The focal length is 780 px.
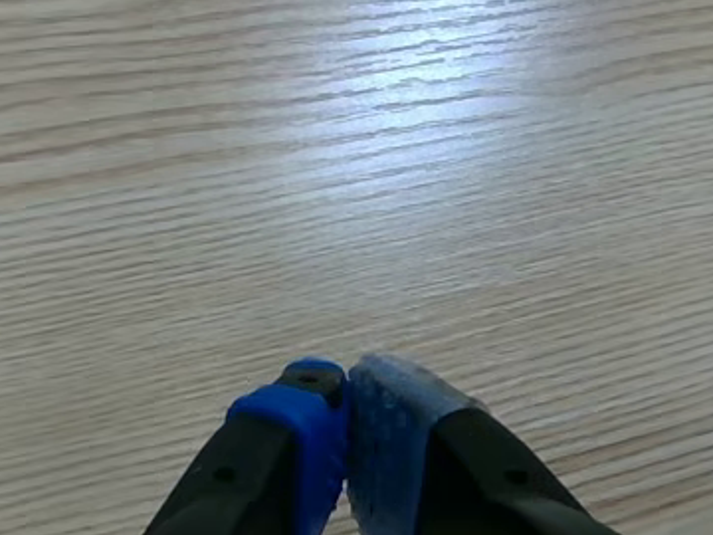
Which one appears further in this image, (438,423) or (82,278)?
(82,278)

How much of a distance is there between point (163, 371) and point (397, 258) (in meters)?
0.049

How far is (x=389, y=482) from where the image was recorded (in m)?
0.111

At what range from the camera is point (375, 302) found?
0.149 m

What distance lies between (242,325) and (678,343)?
8.7 cm

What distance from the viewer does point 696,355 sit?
16.1cm

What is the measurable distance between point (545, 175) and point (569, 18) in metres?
0.036

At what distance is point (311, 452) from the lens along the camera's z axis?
4.13 inches

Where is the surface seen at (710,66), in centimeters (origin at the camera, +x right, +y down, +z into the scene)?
(7.5, -4.2, 17.9)

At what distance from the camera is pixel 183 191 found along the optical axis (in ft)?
0.480

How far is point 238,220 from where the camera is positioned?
147mm

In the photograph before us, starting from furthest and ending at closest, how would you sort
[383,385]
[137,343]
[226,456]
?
[137,343], [383,385], [226,456]

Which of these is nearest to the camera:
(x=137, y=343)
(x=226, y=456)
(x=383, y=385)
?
(x=226, y=456)

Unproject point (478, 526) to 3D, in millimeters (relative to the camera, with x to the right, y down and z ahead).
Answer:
(14, 30, 88)

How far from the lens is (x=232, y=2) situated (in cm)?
15.9

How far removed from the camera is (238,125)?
0.499ft

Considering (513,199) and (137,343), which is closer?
(137,343)

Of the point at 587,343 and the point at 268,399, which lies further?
the point at 587,343

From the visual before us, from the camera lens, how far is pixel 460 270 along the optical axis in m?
0.154

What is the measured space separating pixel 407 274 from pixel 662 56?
76 millimetres

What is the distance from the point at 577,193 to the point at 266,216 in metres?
0.063

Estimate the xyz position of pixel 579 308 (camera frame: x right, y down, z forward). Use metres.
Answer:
(0.043, 0.008, 0.158)

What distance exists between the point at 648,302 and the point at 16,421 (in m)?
0.123
